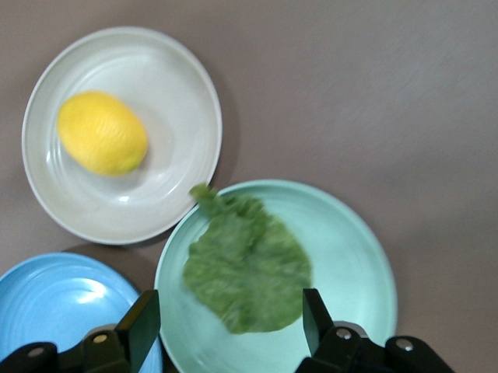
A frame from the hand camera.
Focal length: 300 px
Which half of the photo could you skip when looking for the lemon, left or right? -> Right
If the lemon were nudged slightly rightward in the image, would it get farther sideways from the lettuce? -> No
